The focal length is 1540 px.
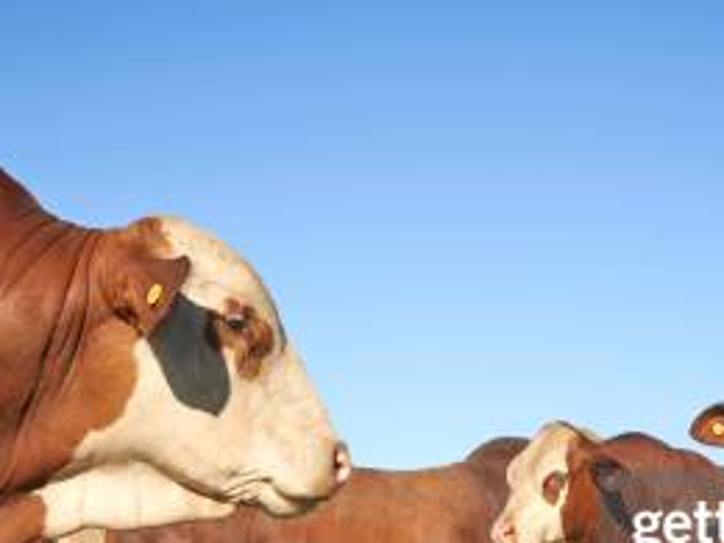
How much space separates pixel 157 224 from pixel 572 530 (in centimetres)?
754

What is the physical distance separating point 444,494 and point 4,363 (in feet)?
32.7

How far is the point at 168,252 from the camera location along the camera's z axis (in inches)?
217

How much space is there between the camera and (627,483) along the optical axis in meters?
12.4

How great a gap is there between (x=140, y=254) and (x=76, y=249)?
233mm

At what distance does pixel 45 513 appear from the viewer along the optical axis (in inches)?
211

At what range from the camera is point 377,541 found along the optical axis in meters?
14.3

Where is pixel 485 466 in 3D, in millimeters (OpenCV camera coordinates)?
(1236, 1945, 15211)

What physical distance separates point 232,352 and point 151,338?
294 millimetres

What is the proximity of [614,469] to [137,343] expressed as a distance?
24.9ft

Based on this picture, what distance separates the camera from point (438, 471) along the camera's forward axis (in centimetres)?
1516

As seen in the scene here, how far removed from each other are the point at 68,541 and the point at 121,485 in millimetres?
13165

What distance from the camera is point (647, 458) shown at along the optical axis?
1314cm

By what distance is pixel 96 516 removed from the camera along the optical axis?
5416mm

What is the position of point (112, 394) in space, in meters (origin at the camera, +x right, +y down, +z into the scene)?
(-0.86, 0.42, 5.33)

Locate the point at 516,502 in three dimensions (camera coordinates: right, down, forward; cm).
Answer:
(129, 193, 1273)

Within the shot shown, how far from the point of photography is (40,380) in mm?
5301

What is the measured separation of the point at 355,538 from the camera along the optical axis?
14.3m
